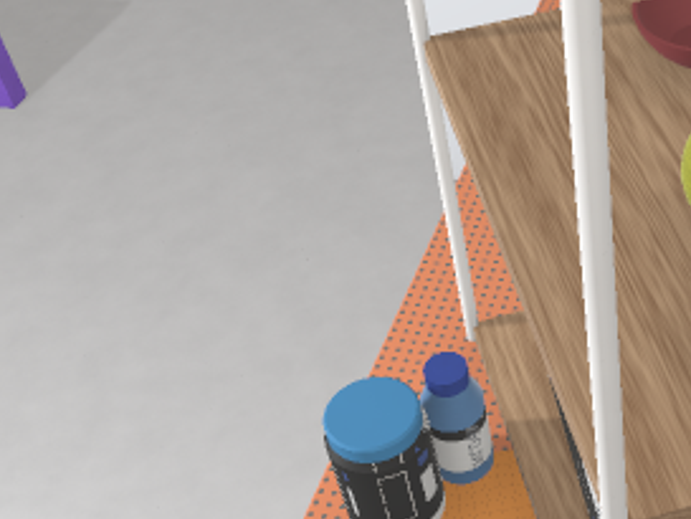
Query: How much farther away does point [292, 469] sit than the bottle at [456, 418]?
1: 2.07 m
2: 0.98 m
Result: 2
Query: the depth at point [175, 340]?
1: 3.28 m
2: 2.06 m
Result: 2
Query: How far is point [302, 444] from the bottle at [456, 418]?
1: 0.27 m
2: 1.03 m
3: 0.66 m
4: 0.42 m
Result: 2
Query: What depth would a depth sensor at the camera report for point [234, 396]?
1: 1.94 m
2: 3.25 m
Result: 1
Query: Along the viewing direction, how far away is point [380, 462]?
1: 0.10 m
2: 0.79 m
3: 0.19 m
4: 0.39 m
Result: 2
